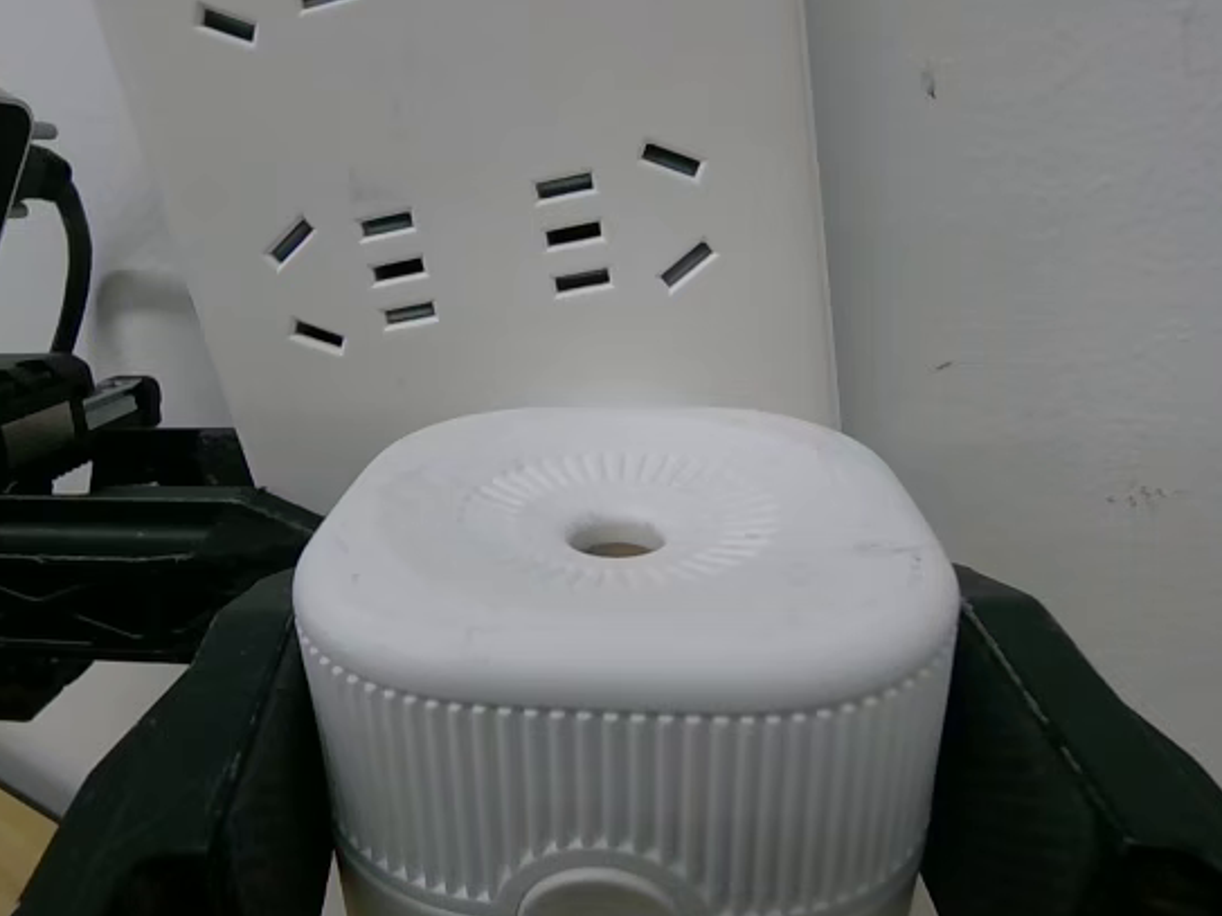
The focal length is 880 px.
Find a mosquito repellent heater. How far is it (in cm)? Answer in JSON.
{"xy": [617, 647], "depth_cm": 6.3}
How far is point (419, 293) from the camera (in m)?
0.12
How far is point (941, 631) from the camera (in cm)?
6.7
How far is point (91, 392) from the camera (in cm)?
16.9
